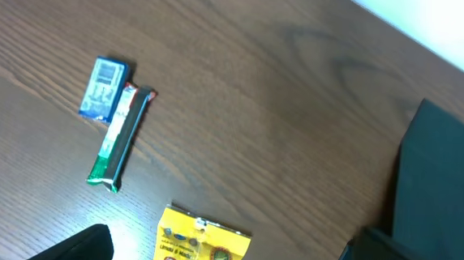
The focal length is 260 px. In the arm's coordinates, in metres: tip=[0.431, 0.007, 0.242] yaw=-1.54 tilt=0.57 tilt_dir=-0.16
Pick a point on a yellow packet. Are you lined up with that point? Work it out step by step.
Yellow packet: at (200, 249)
Spot straight below the gripper: (207, 190)
Offset right in the picture ~ -0.007 m
Offset up in the picture ~ -0.071 m
Picture right, in the arm's axes = (cos(yaw), sin(yaw)) = (cos(-1.54), sin(-1.54)) = (0.031, -1.000)
Picture up, in the arm's axes = (-sin(yaw), cos(yaw)) = (1.000, 0.031)
Move = offset right * picture right + offset up * picture up = -0.007 * (0.031, -1.000) + (-0.071) * (1.000, 0.031) = (-0.071, 0.005) m
New position = tip + move = (0.431, 0.007) + (-0.071, 0.005) = (0.360, 0.012) m
Length of the move = sqrt((-0.071)**2 + 0.005**2) = 0.071 m
Lined up (within 0.02 m)? 0.071 >= 0.02, so no
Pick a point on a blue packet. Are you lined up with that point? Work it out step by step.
Blue packet: at (109, 76)
Spot straight below the gripper: (207, 190)
Offset right in the picture ~ -0.124 m
Offset up in the picture ~ 0.140 m
Picture right, in the arm's axes = (cos(yaw), sin(yaw)) = (cos(-1.54), sin(-1.54)) = (0.031, -1.000)
Picture up, in the arm's axes = (-sin(yaw), cos(yaw)) = (1.000, 0.031)
Move = offset right * picture right + offset up * picture up = -0.124 * (0.031, -1.000) + 0.140 * (1.000, 0.031) = (0.136, 0.128) m
New position = tip + move = (0.431, 0.007) + (0.136, 0.128) = (0.567, 0.135) m
Length of the move = sqrt(0.136**2 + 0.128**2) = 0.187 m
Lined up (within 0.02 m)? 0.187 >= 0.02, so no
